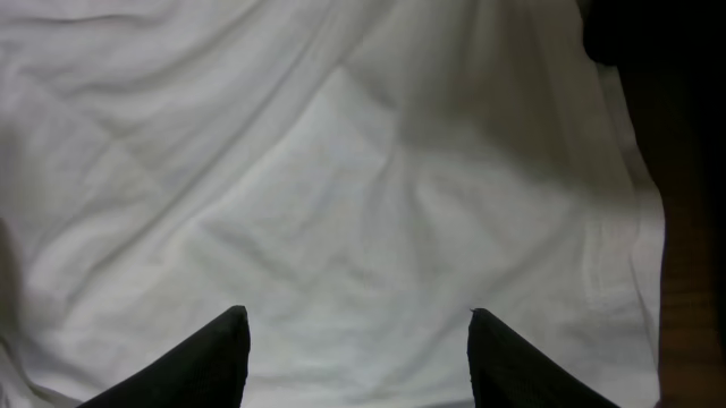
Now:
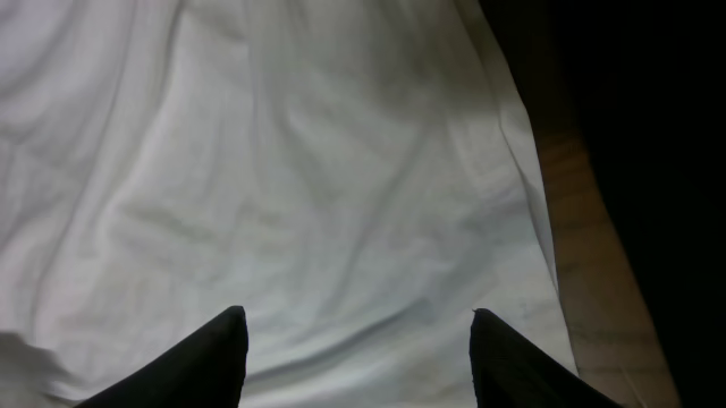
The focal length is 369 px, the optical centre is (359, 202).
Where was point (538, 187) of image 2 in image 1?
[654, 314]
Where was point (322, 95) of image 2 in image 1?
[454, 175]
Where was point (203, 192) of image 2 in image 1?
[299, 231]
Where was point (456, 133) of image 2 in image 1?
[583, 243]
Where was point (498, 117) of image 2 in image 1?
[635, 238]
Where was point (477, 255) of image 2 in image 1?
[574, 363]
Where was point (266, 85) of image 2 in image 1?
[398, 150]
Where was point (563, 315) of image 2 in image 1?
out of view
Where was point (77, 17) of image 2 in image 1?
[221, 41]
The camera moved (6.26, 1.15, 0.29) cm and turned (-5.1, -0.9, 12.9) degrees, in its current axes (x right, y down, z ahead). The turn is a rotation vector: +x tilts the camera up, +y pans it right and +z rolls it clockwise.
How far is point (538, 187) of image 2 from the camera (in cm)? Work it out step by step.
In image 1: (654, 314)
Lens distortion: small
Corrected for the turn = (654, 314) rotated by (5.1, 0.9, -12.9) degrees = (673, 212)
Disparity in x = 673 − 538 = 135 px
Pixels from centre = 673 − 359 = 314 px
Depth = (focal length × move right − pixels from centre × move ahead) ÷ disparity = (369 × 6.26 − 314 × 0.29) ÷ 135 = (2309.94 − 91.06) ÷ 135 = 2218.88 ÷ 135 = 16.4 cm
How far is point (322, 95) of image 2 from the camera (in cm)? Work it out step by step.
In image 1: (454, 175)
Lens distortion: small
Corrected for the turn = (454, 175) rotated by (5.1, 0.9, -12.9) degrees = (449, 120)
Disparity in x = 449 − 322 = 127 px
Pixels from centre = 449 − 359 = 90 px
Depth = (focal length × move right − pixels from centre × move ahead) ÷ disparity = (369 × 6.26 − 90 × 0.29) ÷ 127 = (2309.94 − 26.1) ÷ 127 = 2283.84 ÷ 127 = 18.0 cm
